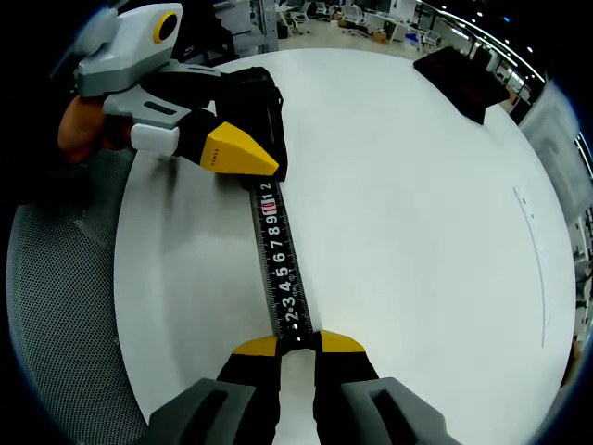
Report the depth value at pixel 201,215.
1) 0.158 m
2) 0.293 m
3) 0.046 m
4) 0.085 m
1) 0.158 m
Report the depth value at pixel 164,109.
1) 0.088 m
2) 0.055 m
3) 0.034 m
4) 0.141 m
1) 0.088 m
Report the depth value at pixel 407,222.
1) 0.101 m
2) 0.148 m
2) 0.148 m
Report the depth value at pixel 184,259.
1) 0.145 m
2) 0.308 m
1) 0.145 m
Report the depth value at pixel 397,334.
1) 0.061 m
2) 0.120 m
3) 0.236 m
2) 0.120 m
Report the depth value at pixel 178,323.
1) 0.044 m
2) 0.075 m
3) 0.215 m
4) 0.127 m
4) 0.127 m
